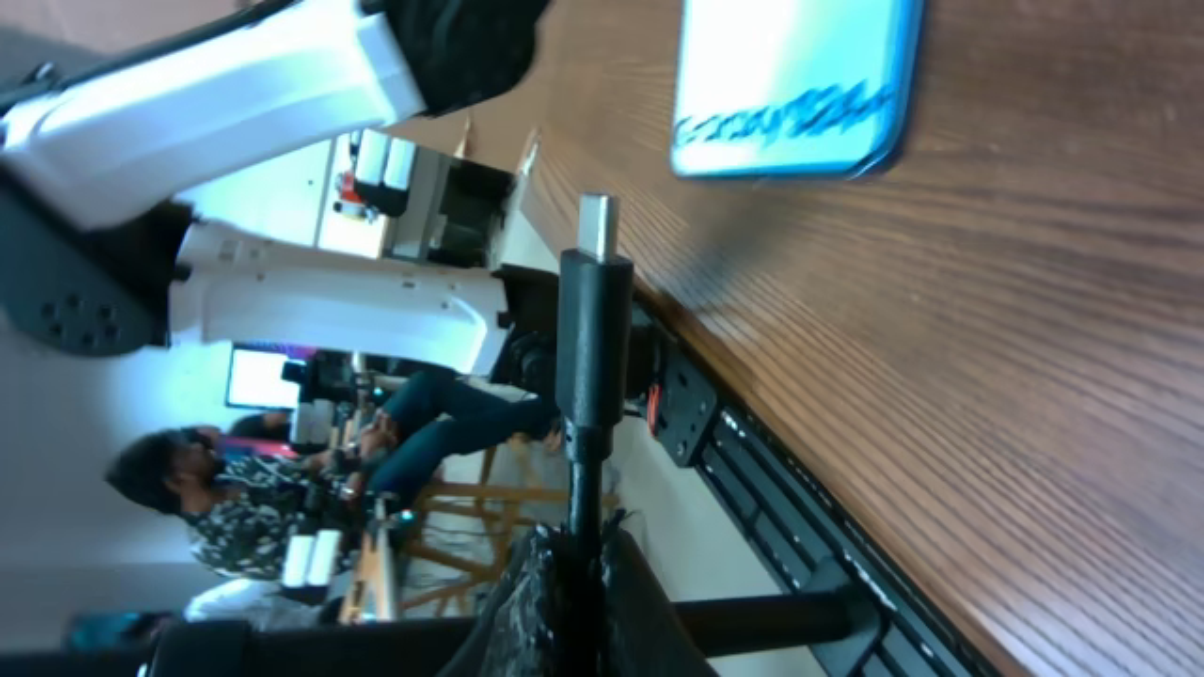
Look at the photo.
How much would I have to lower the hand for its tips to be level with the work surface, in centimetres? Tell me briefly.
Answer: The tool tip's height over the work surface is 25.5 cm.
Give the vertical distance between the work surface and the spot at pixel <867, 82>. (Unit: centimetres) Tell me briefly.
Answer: Relative to the work surface, the height of the spot at pixel <867, 82> is 1.7 cm.
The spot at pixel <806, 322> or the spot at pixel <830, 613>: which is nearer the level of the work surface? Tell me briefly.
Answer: The one that's lower is the spot at pixel <806, 322>.
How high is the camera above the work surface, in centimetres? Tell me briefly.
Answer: The camera is 30.3 cm above the work surface.
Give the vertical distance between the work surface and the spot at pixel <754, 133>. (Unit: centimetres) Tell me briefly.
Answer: Measured up from the work surface, the spot at pixel <754, 133> is at 1.6 cm.
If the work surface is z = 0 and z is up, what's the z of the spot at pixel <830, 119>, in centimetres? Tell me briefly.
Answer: The spot at pixel <830, 119> is 1.7 cm above the work surface.
